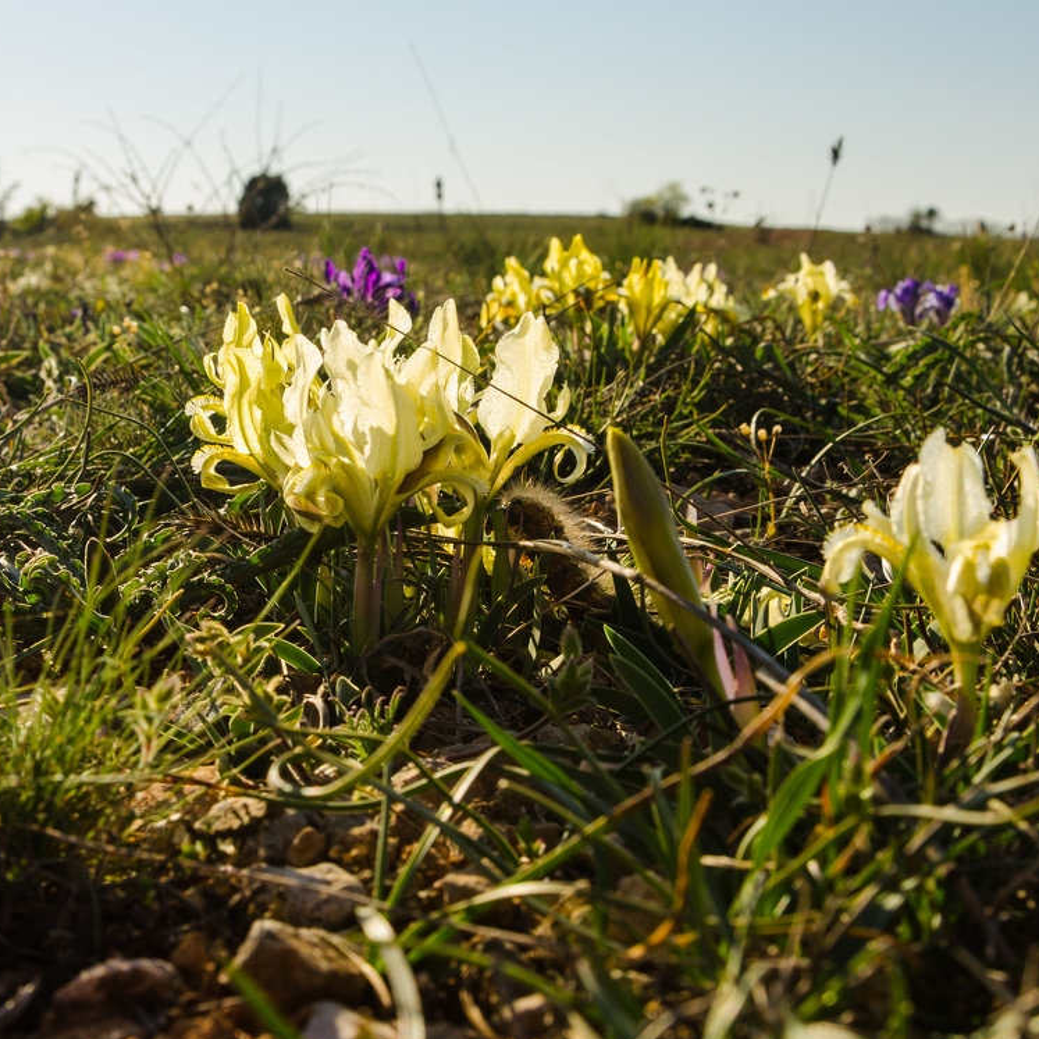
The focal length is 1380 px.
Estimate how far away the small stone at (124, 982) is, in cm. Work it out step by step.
Edges: (56, 991), (181, 985)
True size ≈ 2.7 cm
Apparent size = √((181 − 56)² + (991 − 985)²) = 125 px
Depth = focal length × true size / apparent size = 1380 × 2.7 / 125 = 29.8 cm
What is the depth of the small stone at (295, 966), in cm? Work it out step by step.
Edges: (236, 965), (366, 965)
True size ≈ 2.8 cm
Apparent size = 366 − 236 = 130 px
Depth = focal length × true size / apparent size = 1380 × 2.8 / 130 = 29.7 cm
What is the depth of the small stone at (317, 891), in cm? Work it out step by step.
Edges: (268, 900), (366, 893)
True size ≈ 2.3 cm
Apparent size = √((366 − 268)² + (900 − 893)²) = 98 px
Depth = focal length × true size / apparent size = 1380 × 2.3 / 98 = 32.4 cm
